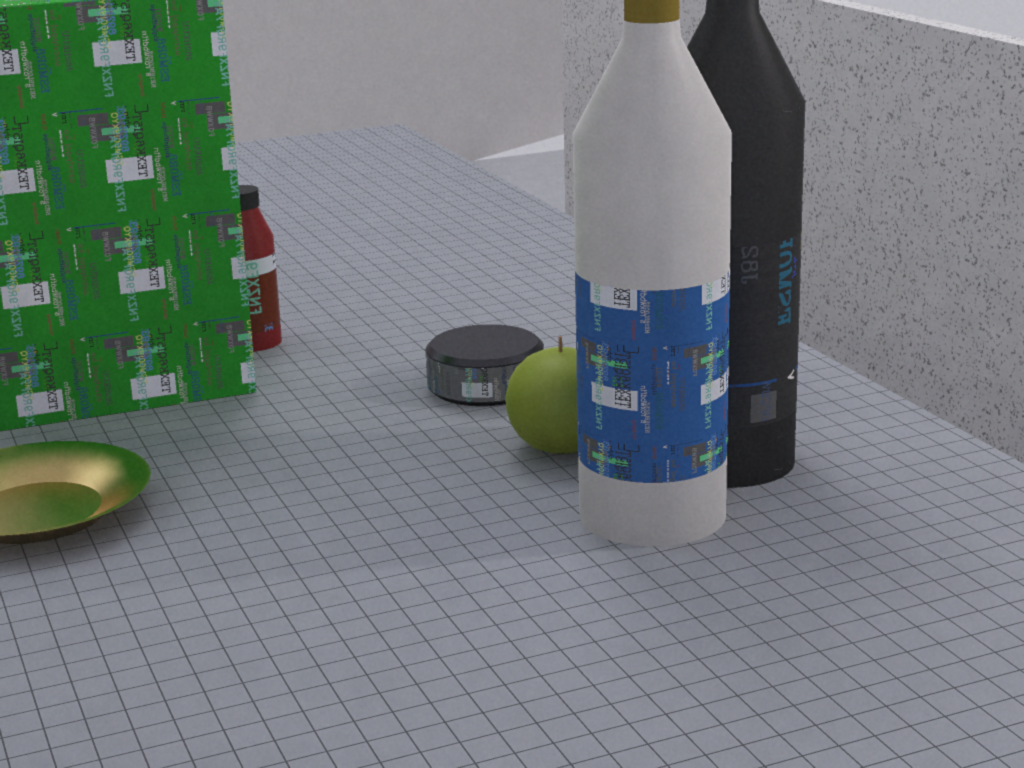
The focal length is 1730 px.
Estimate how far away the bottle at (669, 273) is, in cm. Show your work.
Physical span ≈ 8.6 cm
Edges: (575, 273), (729, 273)
Apparent span = 729 - 575 = 154 px
Distance from the camera = focal length · physical span / apparent span = 1730 · 8.6 / 154 = 96.6 cm
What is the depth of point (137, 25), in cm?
114.5
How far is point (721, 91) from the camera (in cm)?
99.8
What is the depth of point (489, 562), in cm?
98.9
